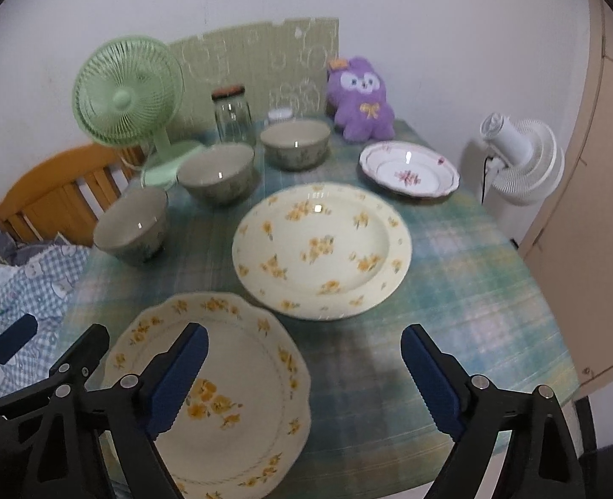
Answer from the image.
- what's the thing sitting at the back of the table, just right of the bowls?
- a purple stuffed toy
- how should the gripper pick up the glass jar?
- gently around its sides, keeping it upright
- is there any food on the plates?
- no, they're empty
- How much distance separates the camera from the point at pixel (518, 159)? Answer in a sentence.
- I'd estimate 51.7 centimetres.
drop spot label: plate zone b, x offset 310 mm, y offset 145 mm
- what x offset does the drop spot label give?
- the label gives an x offset of 310 mm.
